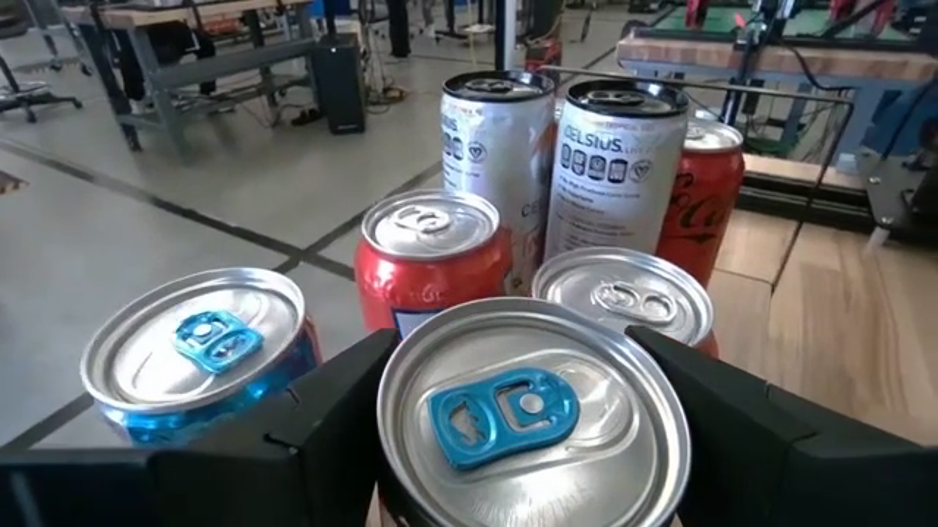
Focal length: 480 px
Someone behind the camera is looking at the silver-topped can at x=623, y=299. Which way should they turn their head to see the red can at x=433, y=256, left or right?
left
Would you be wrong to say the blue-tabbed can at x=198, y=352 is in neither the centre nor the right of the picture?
no
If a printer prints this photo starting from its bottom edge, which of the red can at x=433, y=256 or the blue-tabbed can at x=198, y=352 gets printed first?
the blue-tabbed can
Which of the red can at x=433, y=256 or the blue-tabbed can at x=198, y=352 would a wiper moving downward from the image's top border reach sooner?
the red can
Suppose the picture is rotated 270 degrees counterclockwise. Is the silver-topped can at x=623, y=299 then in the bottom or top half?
bottom
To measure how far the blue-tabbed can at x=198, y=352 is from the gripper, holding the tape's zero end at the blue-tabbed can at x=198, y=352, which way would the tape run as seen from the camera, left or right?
right
